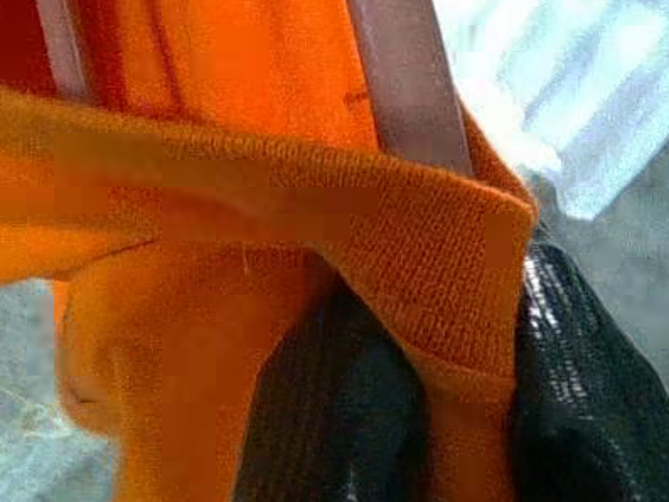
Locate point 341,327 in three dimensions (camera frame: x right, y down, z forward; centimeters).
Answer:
(0.1, 0.7, 6.3)

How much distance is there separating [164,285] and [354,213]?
52 mm

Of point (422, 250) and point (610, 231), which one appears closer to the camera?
point (422, 250)

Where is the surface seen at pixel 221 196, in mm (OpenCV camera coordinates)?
(-11, -6, 68)

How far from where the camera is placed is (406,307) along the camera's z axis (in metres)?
0.06

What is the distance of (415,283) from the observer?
0.202 ft

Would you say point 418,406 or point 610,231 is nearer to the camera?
point 418,406

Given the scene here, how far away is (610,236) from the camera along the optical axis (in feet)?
2.95

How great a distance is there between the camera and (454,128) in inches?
2.69

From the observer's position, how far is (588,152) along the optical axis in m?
0.79

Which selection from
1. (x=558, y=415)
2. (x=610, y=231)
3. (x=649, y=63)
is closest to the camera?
(x=558, y=415)

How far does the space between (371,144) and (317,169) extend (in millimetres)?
12

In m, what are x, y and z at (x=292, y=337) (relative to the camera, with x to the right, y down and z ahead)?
(-0.004, 0.008, 0.066)

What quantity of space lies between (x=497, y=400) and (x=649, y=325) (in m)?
0.90

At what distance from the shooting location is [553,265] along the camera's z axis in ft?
0.21

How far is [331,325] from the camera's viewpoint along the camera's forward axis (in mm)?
64

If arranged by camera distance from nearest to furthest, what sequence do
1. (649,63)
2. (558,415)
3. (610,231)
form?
(558,415) → (649,63) → (610,231)

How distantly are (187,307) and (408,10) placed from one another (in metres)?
0.05

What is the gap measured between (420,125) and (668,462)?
0.04m

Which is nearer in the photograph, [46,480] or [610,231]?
[46,480]

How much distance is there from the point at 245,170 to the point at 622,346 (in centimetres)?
3.9

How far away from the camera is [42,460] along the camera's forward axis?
0.69m

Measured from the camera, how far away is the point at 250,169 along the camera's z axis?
6.4cm
